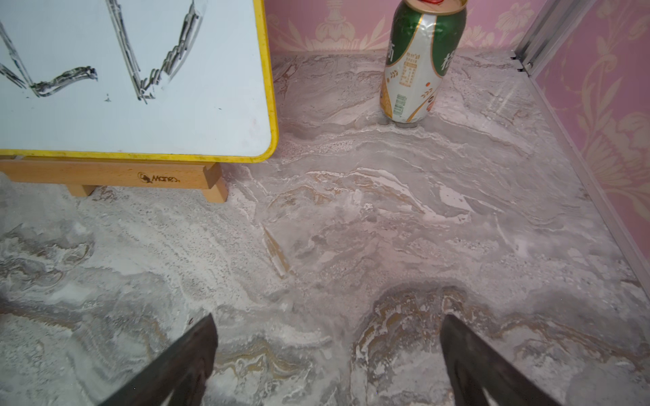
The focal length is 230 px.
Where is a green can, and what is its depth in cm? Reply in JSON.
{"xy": [427, 26], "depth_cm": 19.4}
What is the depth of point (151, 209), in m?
0.24
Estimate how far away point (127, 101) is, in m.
0.19
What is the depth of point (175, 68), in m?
0.17
